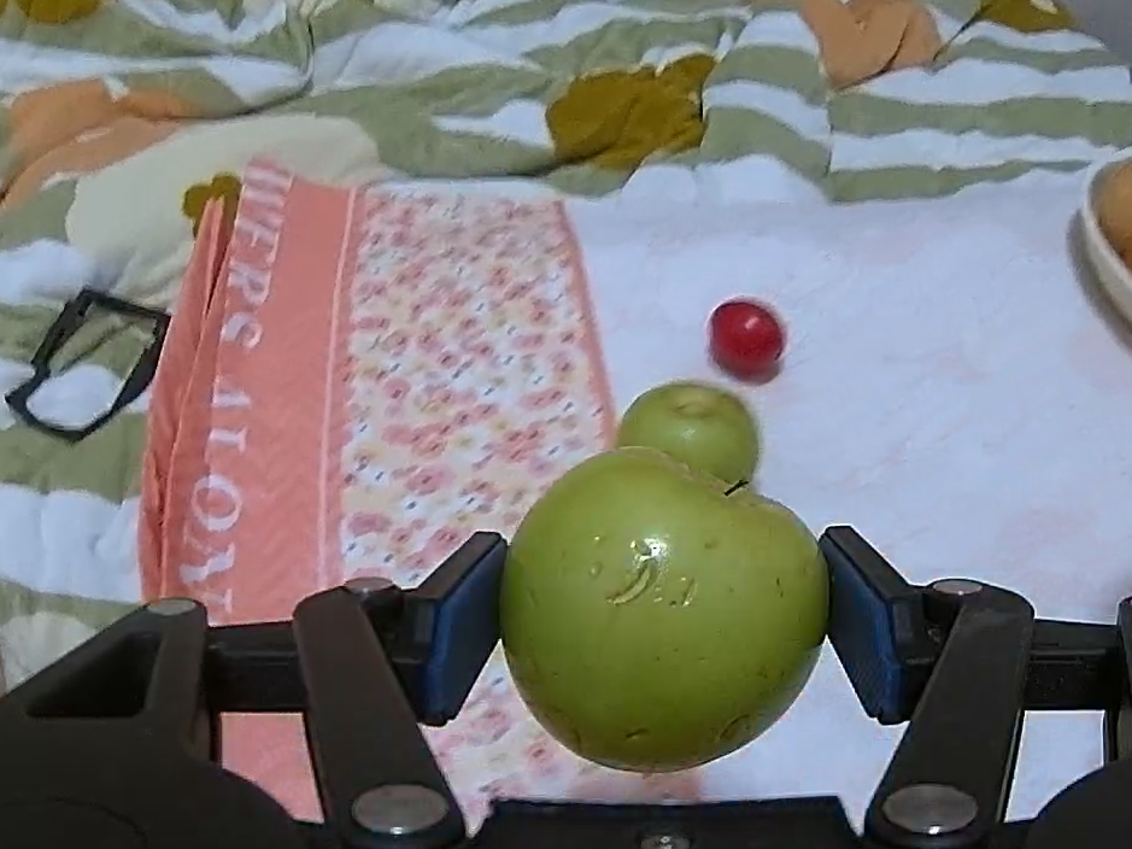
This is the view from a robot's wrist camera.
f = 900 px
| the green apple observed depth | 118 mm. |
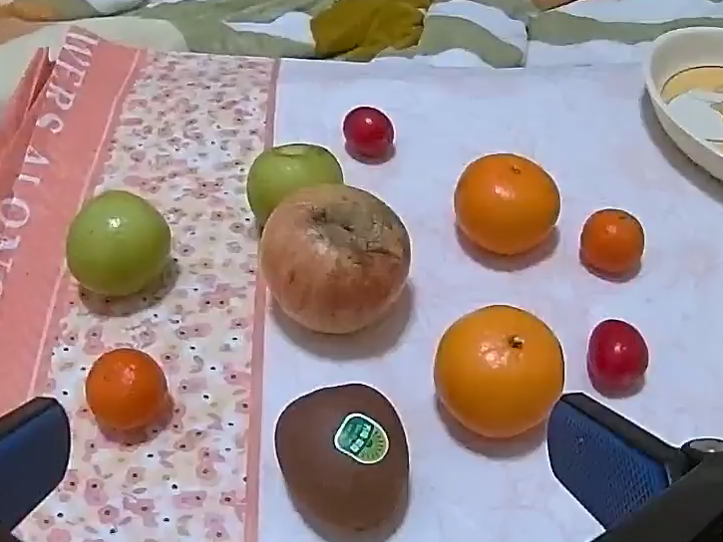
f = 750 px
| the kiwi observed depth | 276 mm. |
